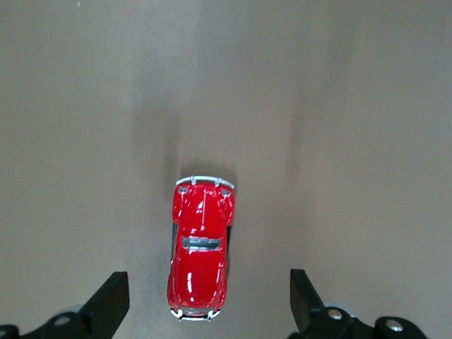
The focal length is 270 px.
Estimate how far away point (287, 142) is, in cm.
21.8
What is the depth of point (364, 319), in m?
0.250
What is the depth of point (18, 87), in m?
0.192
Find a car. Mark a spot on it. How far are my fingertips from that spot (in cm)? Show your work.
Where the fingertips would meet: pixel (211, 276), depth ≈ 16.4 cm
Car: pixel (203, 199), depth ≈ 19.6 cm
Forward = object depth - fingertip depth = 19.6 - 16.4 = 3.2 cm
Right of the fingertips ≈ -0.8 cm
Down from the fingertips ≈ -4.3 cm
Straight-line distance = √(forward² + right² + down²) = √(3.2² + (-0.8)² + (-4.3)²) = 5.4 cm
